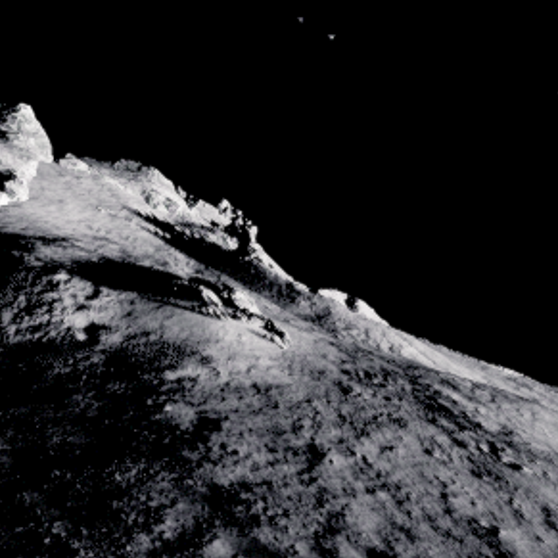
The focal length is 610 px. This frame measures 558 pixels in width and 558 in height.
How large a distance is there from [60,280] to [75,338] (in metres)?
4.75

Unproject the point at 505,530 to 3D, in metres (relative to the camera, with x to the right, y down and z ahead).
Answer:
(4.89, 5.63, 14.11)

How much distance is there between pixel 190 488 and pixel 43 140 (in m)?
70.8

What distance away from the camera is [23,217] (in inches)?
1733

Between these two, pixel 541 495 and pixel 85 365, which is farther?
pixel 541 495

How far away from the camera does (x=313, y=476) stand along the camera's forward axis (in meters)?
13.5

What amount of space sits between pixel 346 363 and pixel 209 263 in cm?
3342

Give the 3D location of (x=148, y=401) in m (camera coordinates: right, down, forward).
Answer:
(-3.49, 3.28, 15.67)

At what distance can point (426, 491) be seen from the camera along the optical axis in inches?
596

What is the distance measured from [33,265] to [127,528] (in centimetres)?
1882

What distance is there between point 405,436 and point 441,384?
16306 mm

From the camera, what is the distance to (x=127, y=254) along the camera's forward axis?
47.5 metres

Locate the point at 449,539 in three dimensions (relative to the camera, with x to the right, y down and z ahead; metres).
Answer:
(3.24, 5.13, 12.21)

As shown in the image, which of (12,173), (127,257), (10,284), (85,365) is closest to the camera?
(85,365)

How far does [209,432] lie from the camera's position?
14471 millimetres

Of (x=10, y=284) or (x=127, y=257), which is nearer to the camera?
(x=10, y=284)

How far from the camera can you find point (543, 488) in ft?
65.3

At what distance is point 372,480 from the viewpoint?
14.7 metres

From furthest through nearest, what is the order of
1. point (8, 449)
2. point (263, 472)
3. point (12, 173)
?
point (12, 173) → point (263, 472) → point (8, 449)

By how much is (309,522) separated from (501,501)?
8.09 metres

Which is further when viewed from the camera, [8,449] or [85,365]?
[85,365]

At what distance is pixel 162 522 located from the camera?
8.48 meters

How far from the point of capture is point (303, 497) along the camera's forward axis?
38.8ft
